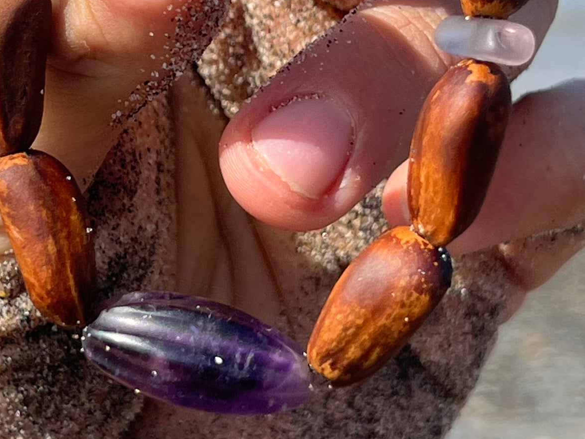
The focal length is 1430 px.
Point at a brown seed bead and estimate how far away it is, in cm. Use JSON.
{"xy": [457, 149], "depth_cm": 16.0}
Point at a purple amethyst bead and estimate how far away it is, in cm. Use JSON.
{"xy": [197, 355], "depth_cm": 16.5}
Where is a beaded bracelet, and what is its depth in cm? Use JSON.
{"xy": [441, 132], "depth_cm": 16.0}
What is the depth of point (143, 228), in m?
0.216
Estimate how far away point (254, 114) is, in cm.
18.1
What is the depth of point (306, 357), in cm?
16.7
